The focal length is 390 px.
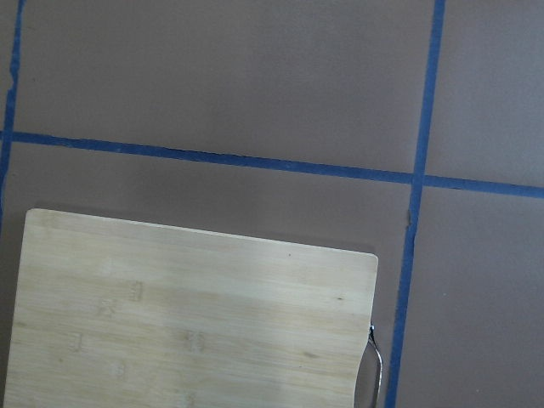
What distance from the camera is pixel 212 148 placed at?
0.381 meters

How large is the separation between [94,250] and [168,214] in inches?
2.96

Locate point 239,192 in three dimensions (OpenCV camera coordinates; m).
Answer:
(-0.033, -0.010, 0.380)

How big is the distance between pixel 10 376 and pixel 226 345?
210 millimetres

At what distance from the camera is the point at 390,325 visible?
0.375 metres

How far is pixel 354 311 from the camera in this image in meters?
0.363

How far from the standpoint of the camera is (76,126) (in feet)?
1.269

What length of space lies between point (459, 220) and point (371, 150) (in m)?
0.106

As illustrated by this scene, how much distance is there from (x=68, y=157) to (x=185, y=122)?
4.78 inches

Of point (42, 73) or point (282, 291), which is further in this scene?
point (42, 73)

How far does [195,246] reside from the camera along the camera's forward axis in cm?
36.7

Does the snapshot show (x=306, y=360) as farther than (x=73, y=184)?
No

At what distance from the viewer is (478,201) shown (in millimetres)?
371

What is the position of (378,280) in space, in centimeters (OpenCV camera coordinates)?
(10.1, 7.4, 37.5)

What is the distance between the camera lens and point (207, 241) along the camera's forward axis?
1.205ft

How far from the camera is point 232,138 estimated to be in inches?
14.98

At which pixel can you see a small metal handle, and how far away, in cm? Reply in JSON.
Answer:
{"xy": [380, 367], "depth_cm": 37.4}
